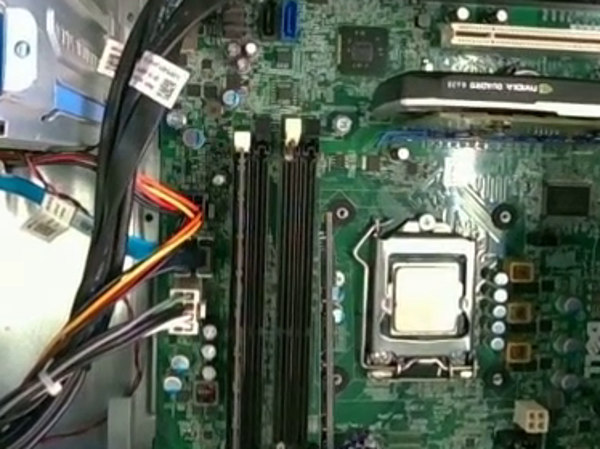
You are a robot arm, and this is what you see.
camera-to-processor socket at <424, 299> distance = 285 mm
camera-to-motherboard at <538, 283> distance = 297 mm
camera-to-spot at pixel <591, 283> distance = 300 mm
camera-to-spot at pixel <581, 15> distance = 286 mm
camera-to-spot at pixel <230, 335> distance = 275 mm
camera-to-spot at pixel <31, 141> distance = 167 mm
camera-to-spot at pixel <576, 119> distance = 221 mm
